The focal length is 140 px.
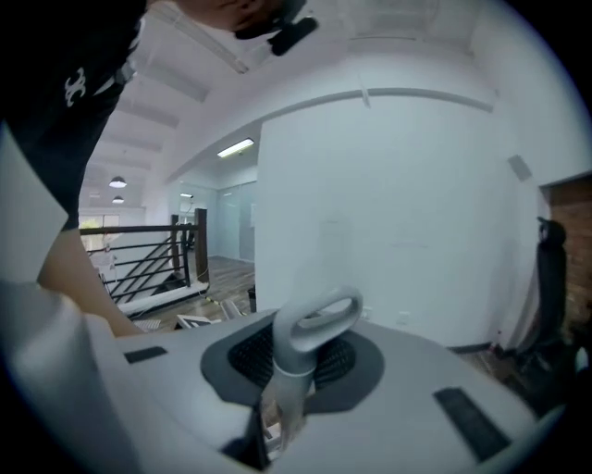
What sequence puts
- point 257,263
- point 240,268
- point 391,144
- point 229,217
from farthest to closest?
point 229,217 > point 240,268 > point 257,263 > point 391,144

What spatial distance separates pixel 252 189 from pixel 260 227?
281.4cm

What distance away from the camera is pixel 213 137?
1.491 meters

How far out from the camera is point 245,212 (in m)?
3.781

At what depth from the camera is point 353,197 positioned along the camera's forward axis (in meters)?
0.901

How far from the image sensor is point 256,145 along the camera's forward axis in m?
3.273

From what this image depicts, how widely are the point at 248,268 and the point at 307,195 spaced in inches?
110.48

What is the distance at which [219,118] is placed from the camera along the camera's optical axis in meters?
1.455

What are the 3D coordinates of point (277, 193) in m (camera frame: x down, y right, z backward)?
(-0.375, -0.169, -1.158)

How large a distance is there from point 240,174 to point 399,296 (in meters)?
4.371

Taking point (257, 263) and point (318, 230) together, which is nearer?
point (318, 230)

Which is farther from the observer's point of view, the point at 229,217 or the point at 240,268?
the point at 229,217

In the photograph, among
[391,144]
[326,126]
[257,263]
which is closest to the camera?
[391,144]

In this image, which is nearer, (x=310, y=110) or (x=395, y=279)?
(x=395, y=279)

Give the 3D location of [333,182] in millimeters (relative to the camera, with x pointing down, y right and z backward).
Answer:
(-398, 265, -955)

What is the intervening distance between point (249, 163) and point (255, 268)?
3410mm

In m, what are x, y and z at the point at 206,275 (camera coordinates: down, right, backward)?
(0.615, -1.470, -2.013)

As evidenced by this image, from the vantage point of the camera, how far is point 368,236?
0.873 metres

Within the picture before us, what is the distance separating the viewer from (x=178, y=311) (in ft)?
4.180

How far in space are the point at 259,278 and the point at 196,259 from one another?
136.5cm

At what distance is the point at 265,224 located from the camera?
48.09 inches

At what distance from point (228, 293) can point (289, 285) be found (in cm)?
130.5

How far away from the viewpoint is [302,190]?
1060 millimetres
